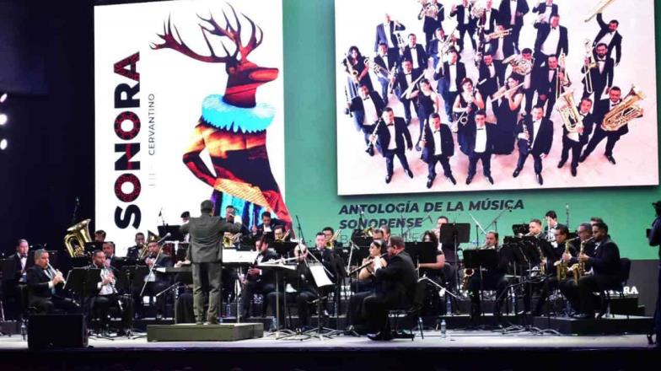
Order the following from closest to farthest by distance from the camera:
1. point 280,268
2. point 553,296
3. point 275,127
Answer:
point 280,268
point 553,296
point 275,127

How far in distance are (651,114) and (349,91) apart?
224 inches

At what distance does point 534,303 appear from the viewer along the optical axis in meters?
15.8

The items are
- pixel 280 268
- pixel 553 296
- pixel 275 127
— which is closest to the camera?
pixel 280 268

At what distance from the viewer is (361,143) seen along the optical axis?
18578 mm

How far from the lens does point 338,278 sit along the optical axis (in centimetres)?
1416

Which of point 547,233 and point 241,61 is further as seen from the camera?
point 241,61

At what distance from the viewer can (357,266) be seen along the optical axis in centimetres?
1428

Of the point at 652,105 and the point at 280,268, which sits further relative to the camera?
the point at 652,105

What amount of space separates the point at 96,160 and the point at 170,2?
364cm

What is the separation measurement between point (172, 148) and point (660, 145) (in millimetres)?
9561

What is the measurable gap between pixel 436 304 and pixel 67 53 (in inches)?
396

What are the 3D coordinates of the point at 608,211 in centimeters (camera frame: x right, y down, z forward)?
(518, 48, 1766)

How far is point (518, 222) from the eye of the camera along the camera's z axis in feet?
59.0

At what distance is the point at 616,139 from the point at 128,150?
382 inches

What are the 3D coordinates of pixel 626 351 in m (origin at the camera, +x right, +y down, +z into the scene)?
(3.11, 1.74, 9.96)

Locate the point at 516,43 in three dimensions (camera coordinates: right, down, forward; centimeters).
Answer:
(352, -269, 1794)

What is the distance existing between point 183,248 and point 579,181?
25.0 ft

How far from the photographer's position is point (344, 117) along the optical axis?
738 inches

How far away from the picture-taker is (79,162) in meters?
20.2

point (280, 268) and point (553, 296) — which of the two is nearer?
point (280, 268)

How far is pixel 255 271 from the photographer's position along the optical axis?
622 inches

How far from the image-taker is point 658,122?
17.3 m
